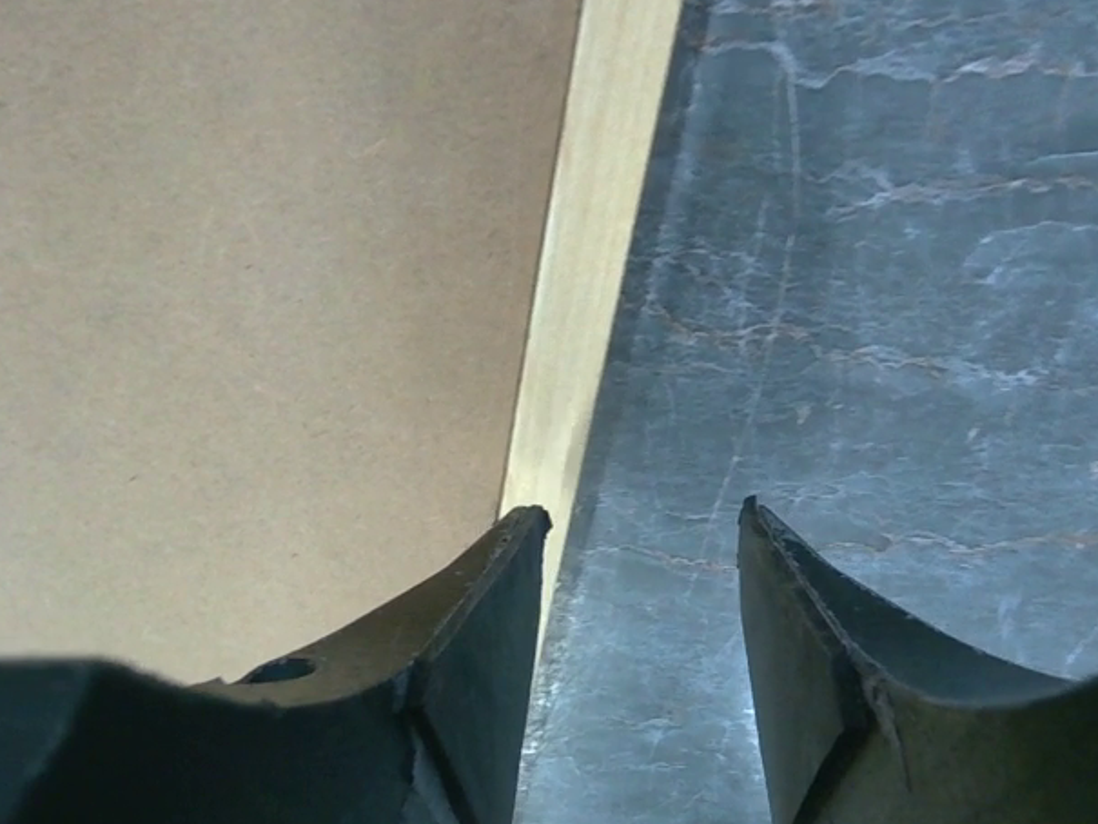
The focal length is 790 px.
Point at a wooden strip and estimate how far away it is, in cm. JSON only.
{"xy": [547, 480], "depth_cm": 17.8}
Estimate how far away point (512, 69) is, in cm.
13.6
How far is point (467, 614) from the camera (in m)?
0.090
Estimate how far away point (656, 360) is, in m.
0.170
